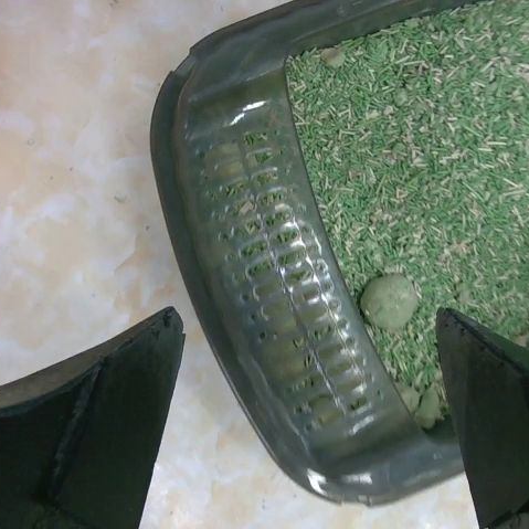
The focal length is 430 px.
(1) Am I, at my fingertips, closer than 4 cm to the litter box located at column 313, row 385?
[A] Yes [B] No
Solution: B
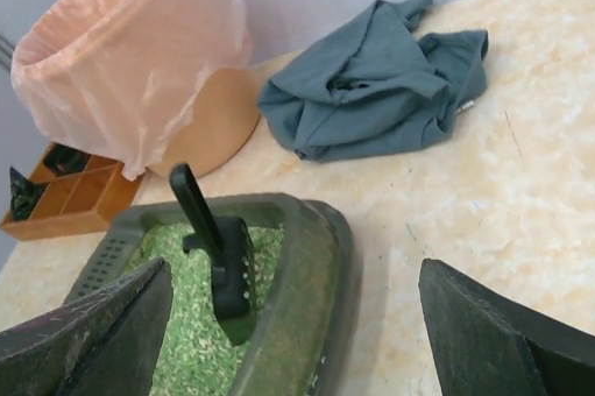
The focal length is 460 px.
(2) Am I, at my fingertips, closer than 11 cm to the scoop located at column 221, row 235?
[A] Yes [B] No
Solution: B
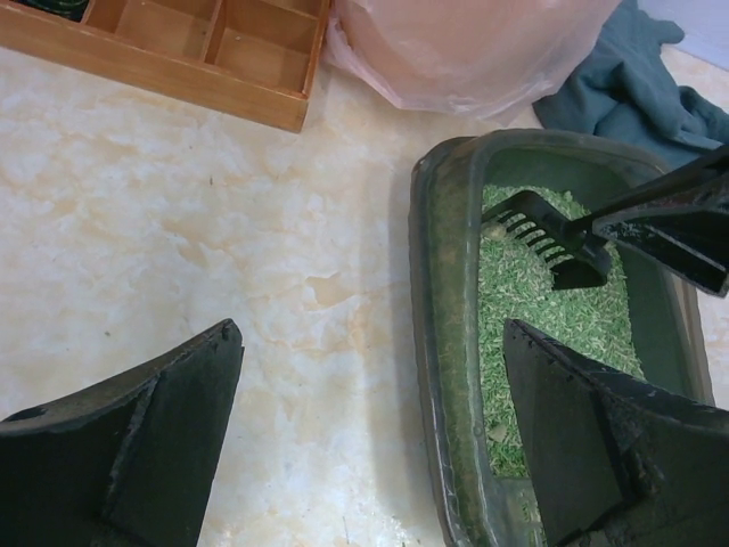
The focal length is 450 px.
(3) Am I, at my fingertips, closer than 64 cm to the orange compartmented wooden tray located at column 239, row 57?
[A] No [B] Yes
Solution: B
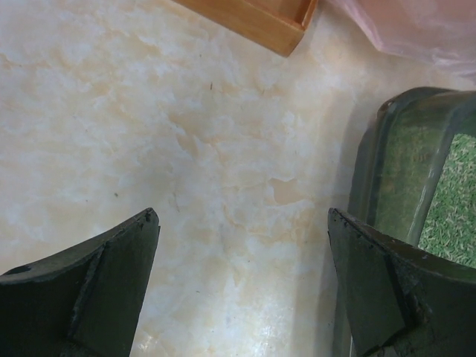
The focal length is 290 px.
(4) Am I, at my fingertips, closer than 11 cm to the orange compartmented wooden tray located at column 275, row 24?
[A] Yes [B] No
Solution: B
